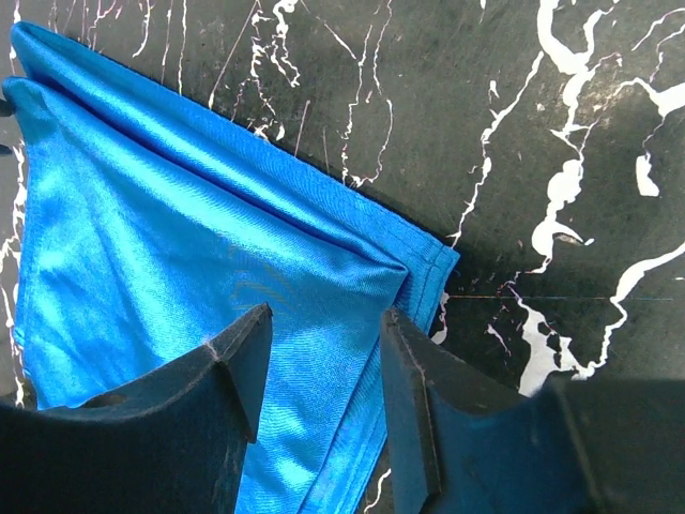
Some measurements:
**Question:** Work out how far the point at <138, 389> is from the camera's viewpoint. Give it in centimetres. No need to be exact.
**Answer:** 8 cm

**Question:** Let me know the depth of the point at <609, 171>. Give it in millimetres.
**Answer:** 125 mm

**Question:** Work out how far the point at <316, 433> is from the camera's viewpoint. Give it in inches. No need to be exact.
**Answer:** 8 in

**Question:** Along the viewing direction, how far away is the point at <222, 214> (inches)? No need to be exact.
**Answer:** 8 in

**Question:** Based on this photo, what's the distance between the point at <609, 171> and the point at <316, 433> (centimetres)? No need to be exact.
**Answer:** 15 cm

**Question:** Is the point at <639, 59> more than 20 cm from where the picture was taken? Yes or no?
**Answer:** no

